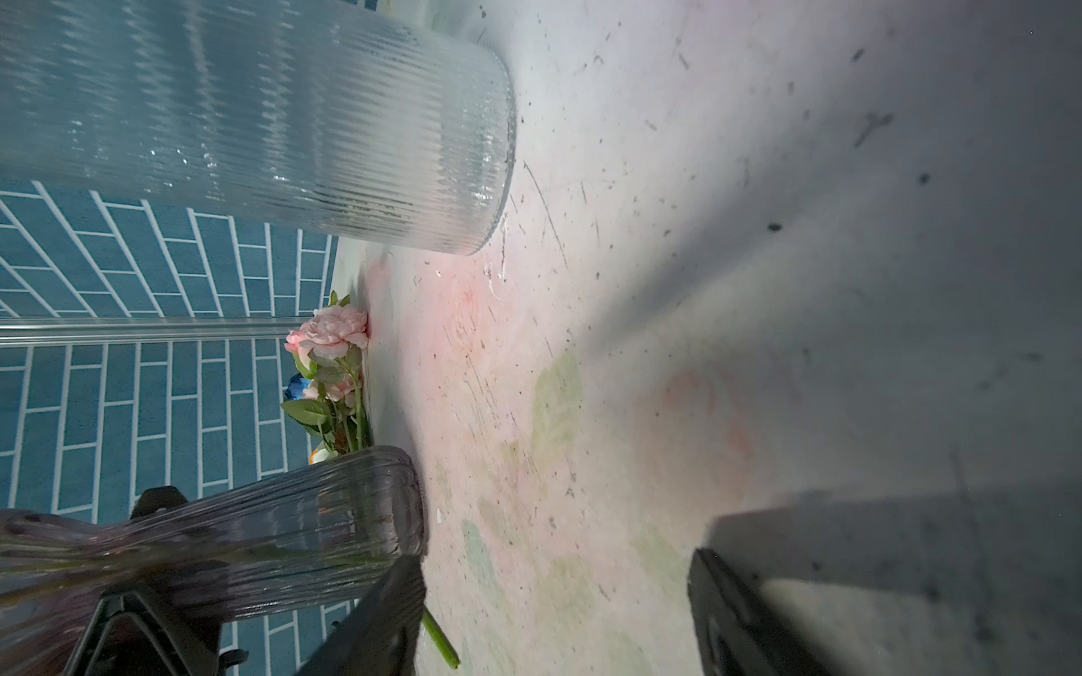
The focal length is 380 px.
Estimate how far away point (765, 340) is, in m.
0.08
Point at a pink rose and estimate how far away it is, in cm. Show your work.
Location: (336, 329)
Opposite edges: (320, 309), (334, 358)
Span in pixels = sqrt((334 - 320)^2 + (358 - 309)^2) = 51 px
Actual span: about 5.4 cm
Depth = focal length * actual span / span in pixels = 380 * 5.4 / 51 = 40.2 cm
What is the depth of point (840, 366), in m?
0.07
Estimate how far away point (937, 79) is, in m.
0.06
